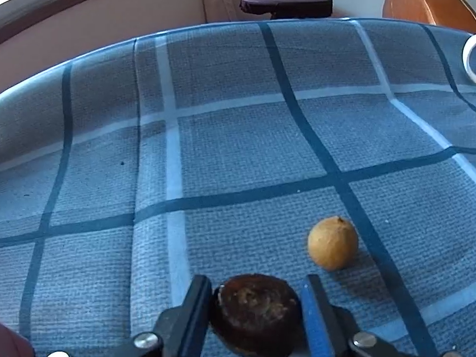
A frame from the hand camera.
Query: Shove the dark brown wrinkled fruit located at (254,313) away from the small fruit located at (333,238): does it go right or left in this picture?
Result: left
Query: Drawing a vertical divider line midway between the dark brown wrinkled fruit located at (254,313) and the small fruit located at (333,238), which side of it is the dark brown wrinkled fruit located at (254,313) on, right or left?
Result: left
